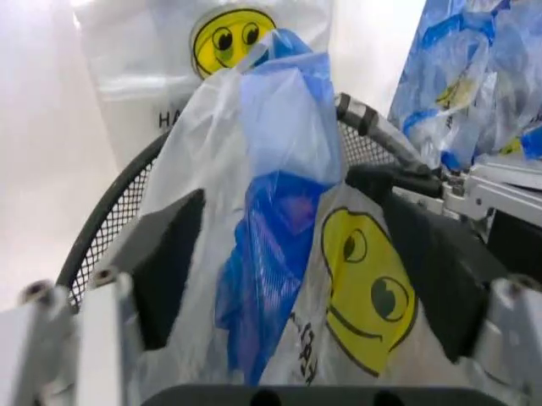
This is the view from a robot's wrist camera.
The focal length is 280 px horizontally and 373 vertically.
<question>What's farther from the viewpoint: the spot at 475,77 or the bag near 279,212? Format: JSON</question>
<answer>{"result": "spot at 475,77"}</answer>
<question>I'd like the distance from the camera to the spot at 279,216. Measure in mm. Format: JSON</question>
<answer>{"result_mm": 132}</answer>
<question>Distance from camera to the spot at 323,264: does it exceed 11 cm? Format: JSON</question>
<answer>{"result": true}</answer>
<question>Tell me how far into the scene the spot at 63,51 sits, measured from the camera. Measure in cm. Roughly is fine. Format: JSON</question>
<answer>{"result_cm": 29}</answer>
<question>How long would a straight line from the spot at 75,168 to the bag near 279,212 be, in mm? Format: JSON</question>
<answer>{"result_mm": 349}</answer>
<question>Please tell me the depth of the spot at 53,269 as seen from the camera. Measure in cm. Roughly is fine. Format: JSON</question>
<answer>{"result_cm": 42}</answer>
